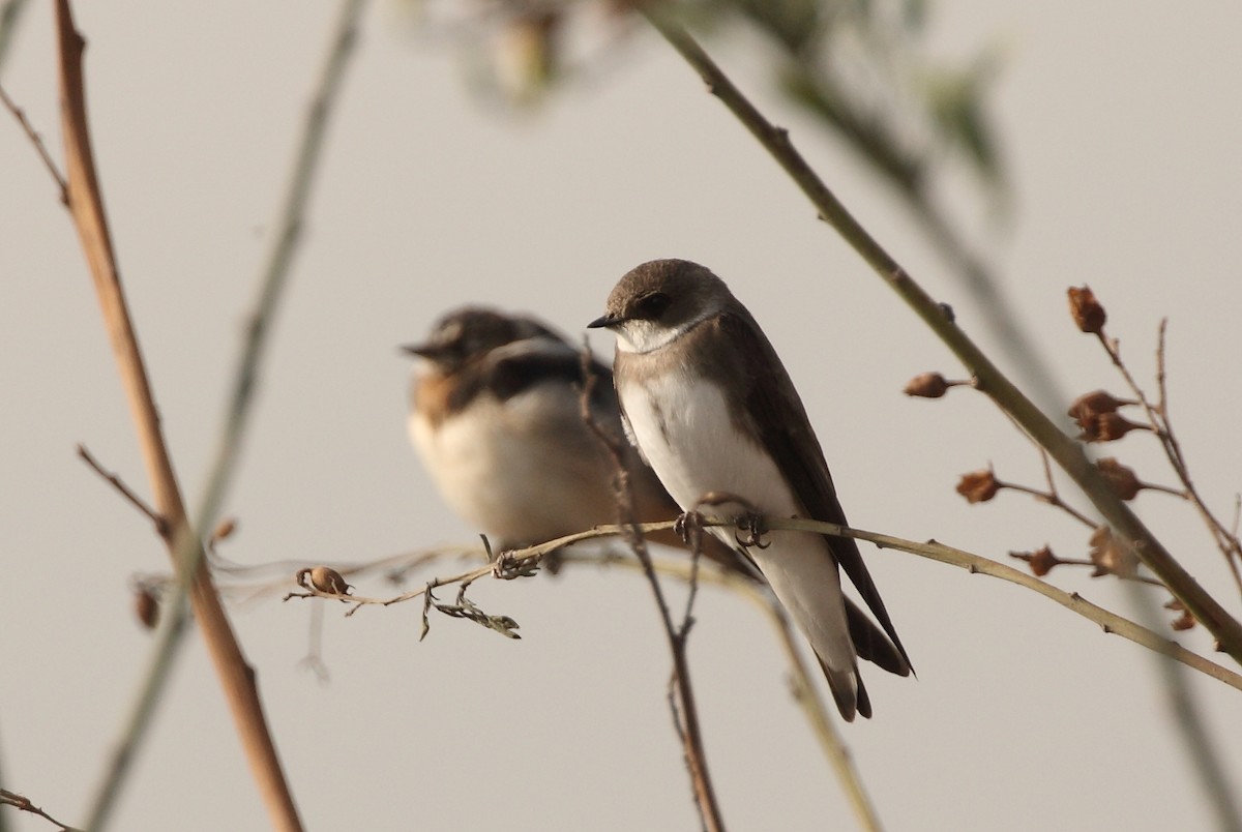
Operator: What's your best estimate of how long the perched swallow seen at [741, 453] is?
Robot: Maybe 114 mm.
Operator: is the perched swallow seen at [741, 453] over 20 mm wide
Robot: Yep.
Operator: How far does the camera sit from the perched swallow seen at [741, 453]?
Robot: It's roughly 518 mm from the lens.
